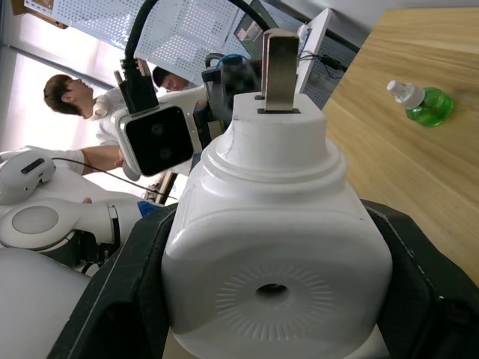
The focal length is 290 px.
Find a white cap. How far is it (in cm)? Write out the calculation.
Pixel: (409, 95)
Opposite edges: (387, 87), (422, 101)
Size in pixels = sqrt((422 - 387)**2 + (101 - 87)**2) = 38 px
Real size ~ 4.6 cm
Distance = focal length * real size / size in pixels = 290 * 4.6 / 38 = 35.1 cm
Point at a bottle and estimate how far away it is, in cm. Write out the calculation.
Pixel: (428, 105)
Opposite edges: (415, 121), (422, 87)
Size in pixels = sqrt((422 - 415)**2 + (121 - 87)**2) = 35 px
Real size ~ 4.4 cm
Distance = focal length * real size / size in pixels = 290 * 4.4 / 35 = 36.5 cm
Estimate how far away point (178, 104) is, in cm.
20.9
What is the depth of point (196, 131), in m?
0.21
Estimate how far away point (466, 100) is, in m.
0.34
